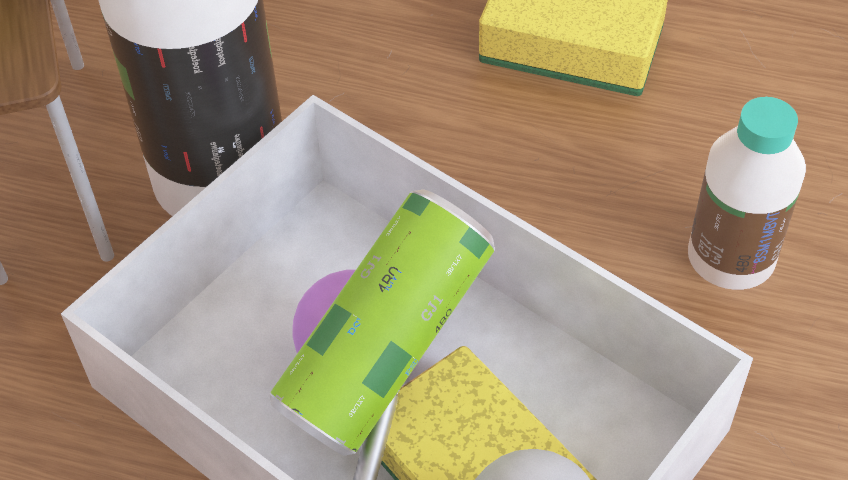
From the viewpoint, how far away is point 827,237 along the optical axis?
0.81 meters

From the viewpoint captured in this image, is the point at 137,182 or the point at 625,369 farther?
the point at 137,182

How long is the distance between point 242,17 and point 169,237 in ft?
0.42

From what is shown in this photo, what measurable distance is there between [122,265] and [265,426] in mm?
119

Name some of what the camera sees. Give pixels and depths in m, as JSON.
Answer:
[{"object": "bottle", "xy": [747, 197], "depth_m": 0.725}]

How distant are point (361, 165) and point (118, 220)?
0.528 feet

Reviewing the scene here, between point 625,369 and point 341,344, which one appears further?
point 625,369

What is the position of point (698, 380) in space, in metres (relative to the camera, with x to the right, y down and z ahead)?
(0.147, 0.075, 0.714)

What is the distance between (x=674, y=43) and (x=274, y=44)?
278mm

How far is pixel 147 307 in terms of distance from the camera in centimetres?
75.7

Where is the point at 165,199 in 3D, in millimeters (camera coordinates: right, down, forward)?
(-160, -25, 824)

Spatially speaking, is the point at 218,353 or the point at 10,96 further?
the point at 218,353

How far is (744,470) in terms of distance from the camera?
720 mm

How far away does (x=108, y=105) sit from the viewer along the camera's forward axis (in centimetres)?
89.4

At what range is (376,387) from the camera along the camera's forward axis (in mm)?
655

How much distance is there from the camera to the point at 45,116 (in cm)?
88.9

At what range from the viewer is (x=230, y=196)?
0.77 meters

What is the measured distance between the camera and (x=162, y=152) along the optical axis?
780mm
